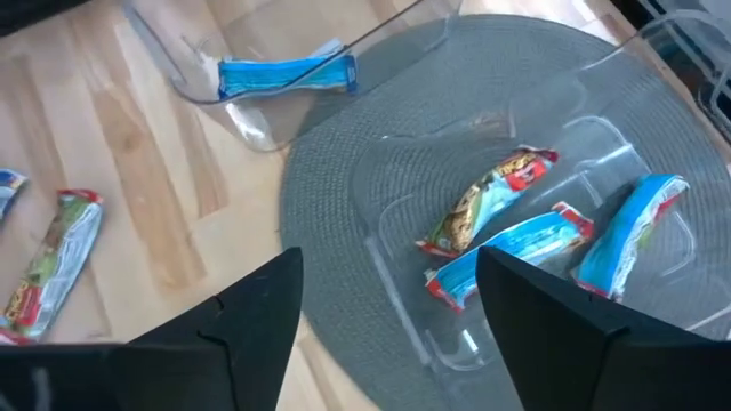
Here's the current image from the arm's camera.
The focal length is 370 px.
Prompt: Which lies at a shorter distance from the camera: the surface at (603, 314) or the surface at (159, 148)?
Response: The surface at (603, 314)

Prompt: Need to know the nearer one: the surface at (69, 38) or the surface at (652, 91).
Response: The surface at (652, 91)

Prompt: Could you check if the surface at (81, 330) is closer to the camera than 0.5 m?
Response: Yes

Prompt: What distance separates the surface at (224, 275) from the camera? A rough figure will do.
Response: Approximately 0.31 m

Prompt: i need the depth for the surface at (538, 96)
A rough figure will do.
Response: Approximately 0.33 m

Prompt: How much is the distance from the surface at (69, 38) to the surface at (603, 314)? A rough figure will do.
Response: Approximately 0.51 m

